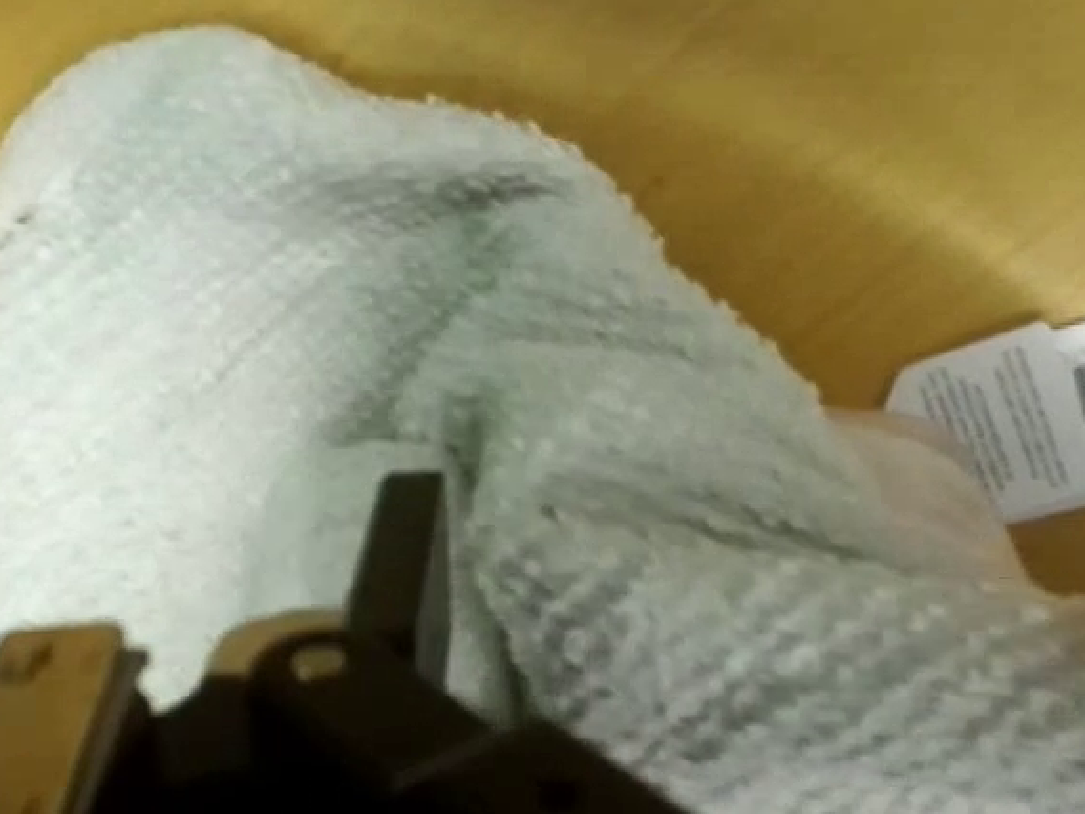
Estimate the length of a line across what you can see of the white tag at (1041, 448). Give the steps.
Real size ≈ 3.5 cm
Opposite edges: (1013, 329), (1057, 515)
Apparent size = √((1057 − 1013)² + (515 − 329)²) = 191 px
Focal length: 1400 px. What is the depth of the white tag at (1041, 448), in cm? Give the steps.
Distance from the camera = focal length × real size / apparent size = 1400 × 3.5 / 191 = 25.7 cm
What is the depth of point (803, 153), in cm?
23.2
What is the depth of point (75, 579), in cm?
25.4
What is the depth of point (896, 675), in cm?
15.5
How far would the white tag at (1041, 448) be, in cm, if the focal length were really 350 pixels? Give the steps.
Distance from the camera = focal length × real size / apparent size = 350 × 3.5 / 191 = 6.4 cm
